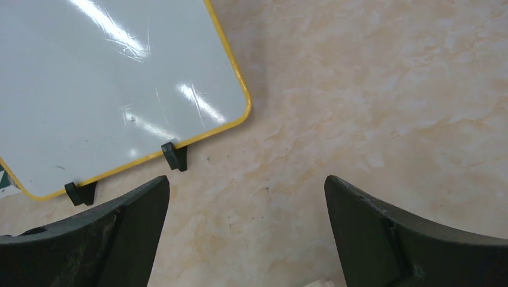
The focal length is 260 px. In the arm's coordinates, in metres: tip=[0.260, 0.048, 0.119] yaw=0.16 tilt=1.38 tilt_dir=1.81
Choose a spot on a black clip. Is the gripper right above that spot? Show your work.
Black clip: pixel (175, 155)
Where the gripper would land: (295, 220)
Gap right in the picture ≈ -0.125 m
Gap up in the picture ≈ 0.076 m
Picture right, in the arm's axes = (cos(yaw), sin(yaw)) = (cos(0.16), sin(0.16)) = (0.987, 0.159)
Picture up, in the arm's axes = (-sin(yaw), cos(yaw)) = (-0.159, 0.987)
Move = gap right × picture right + gap up × picture up = -0.125 × (0.987, 0.159) + 0.076 × (-0.159, 0.987) = (-0.135, 0.055) m
Target = tip + move = (0.260, 0.048) + (-0.135, 0.055) = (0.125, 0.103) m
Length of the move = √((-0.135)² + 0.055²) = 0.146 m
Lined up (within 0.02 m)? 0.146 ≥ 0.02, so no
